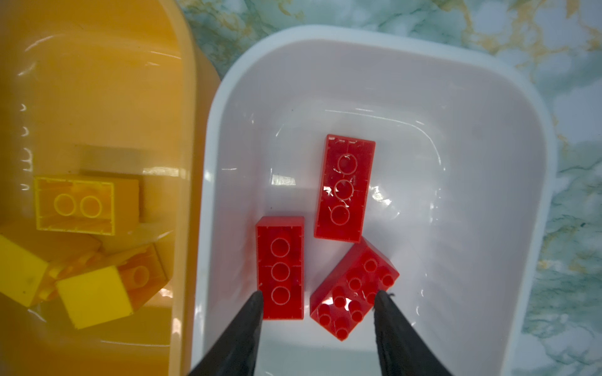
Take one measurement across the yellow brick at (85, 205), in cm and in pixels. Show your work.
True size ≈ 3.3 cm
Edges: (84, 232), (88, 177)
Size in the image = √((88 - 84)² + (232 - 177)²) = 55 px
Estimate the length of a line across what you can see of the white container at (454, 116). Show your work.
True size ≈ 16.1 cm
Edges: (202, 194), (545, 218)
Size in the image = √((545 - 202)² + (218 - 194)²) = 344 px
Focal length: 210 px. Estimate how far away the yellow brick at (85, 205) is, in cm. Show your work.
Depth = focal length · true size / size in the image = 210 · 3.3 / 55 = 12.6 cm
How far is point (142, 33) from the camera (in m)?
0.13
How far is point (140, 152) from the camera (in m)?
0.15
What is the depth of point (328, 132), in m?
0.15
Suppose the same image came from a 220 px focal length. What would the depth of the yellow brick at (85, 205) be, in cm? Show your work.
Depth = focal length · true size / size in the image = 220 · 3.3 / 55 = 13.2 cm
